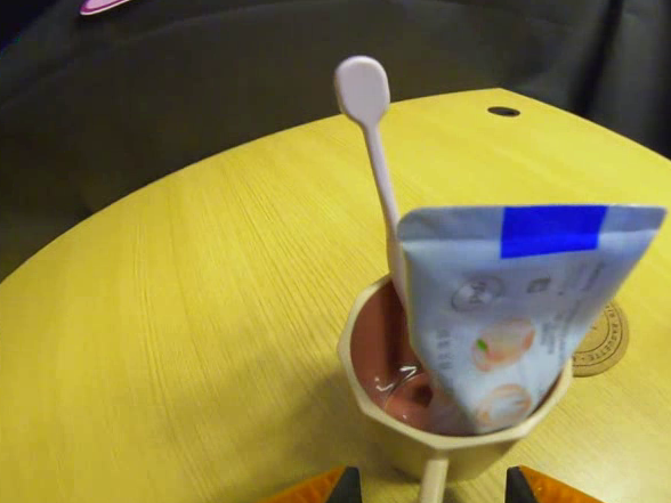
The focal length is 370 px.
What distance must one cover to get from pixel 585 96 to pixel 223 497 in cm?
100.6

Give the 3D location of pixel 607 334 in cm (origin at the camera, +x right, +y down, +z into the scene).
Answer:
(17.6, 5.7, 18.4)

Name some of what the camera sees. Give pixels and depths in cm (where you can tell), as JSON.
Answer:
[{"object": "white-and-blue toothpaste tube", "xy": [525, 306]}, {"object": "cream cup", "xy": [406, 430]}, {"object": "round tan coaster", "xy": [604, 341], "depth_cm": 18.1}, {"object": "wooden desktop", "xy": [166, 351], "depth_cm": 23.2}, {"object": "pale toothbrush", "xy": [370, 140]}]

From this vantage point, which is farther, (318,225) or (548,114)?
(548,114)

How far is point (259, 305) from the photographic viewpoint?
0.828ft

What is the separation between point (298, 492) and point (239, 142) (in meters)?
0.459

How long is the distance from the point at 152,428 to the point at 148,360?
0.184 feet

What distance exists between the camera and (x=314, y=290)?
0.257 meters

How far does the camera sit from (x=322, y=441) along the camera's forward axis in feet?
0.565

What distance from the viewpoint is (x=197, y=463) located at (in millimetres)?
168

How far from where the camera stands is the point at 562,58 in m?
0.558

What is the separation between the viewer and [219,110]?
0.411 m

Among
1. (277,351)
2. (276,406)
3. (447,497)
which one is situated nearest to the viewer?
(447,497)

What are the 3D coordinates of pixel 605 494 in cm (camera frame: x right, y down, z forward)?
(13.2, 14.2, 10.9)

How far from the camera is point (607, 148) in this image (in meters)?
0.390

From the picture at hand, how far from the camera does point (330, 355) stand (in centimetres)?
21.5

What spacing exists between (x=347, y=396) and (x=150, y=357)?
0.149m

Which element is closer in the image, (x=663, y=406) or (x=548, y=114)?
(x=663, y=406)
